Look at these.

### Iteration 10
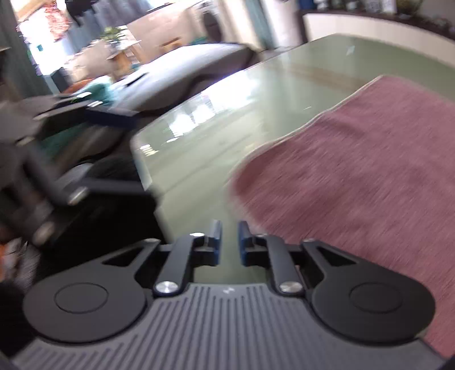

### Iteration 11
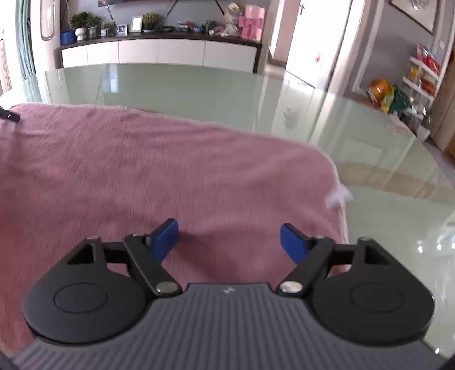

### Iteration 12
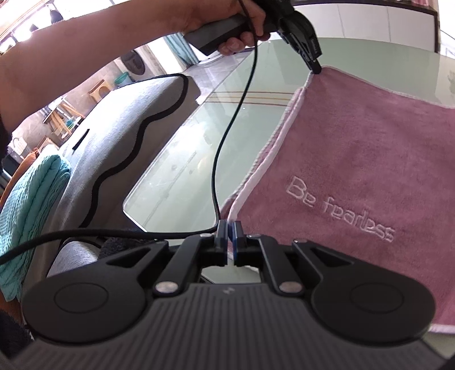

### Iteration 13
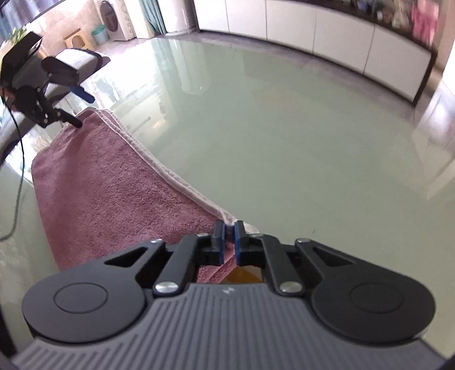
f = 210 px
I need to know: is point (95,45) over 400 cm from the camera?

no

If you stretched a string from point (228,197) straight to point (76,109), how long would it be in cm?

42.5

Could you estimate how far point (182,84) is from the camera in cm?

33.8

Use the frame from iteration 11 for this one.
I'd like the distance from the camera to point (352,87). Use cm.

169.5

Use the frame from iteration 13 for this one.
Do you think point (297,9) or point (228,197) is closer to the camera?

point (228,197)

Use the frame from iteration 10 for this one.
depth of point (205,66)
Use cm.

78.0

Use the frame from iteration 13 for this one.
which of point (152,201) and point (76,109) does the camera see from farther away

point (76,109)

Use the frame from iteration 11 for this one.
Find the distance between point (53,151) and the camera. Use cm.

20.0

